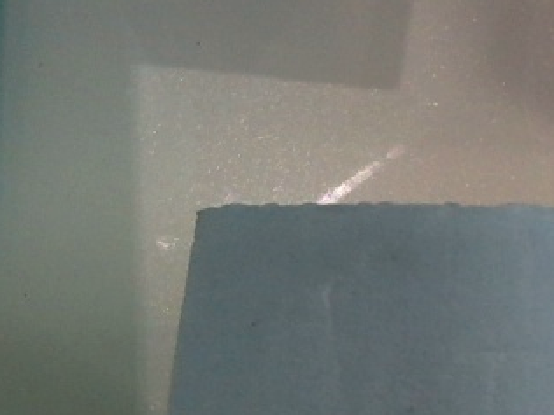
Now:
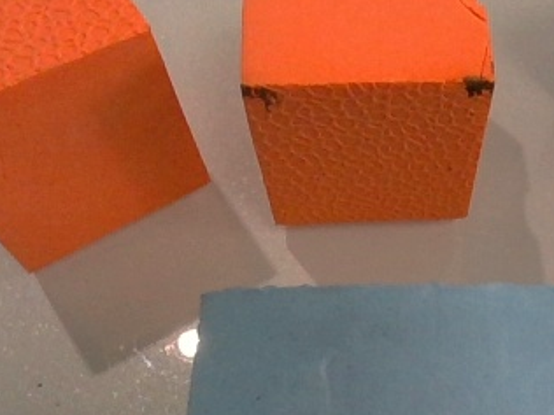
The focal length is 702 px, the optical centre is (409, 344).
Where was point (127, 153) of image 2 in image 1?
out of view
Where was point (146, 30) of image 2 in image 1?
out of view
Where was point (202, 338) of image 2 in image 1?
moved
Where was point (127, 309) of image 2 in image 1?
out of view
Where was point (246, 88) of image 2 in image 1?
out of view
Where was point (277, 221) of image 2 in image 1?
out of view
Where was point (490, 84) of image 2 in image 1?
out of view
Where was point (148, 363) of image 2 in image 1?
out of view
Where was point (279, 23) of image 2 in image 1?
out of view
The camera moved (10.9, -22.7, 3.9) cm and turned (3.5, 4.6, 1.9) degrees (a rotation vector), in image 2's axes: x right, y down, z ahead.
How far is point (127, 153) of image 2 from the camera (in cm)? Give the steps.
Match in image 1: out of view, so can't triangulate
Depth ≈ 18.5 cm
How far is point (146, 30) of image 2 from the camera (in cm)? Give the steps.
Match in image 1: out of view, so can't triangulate
Depth ≈ 15.8 cm
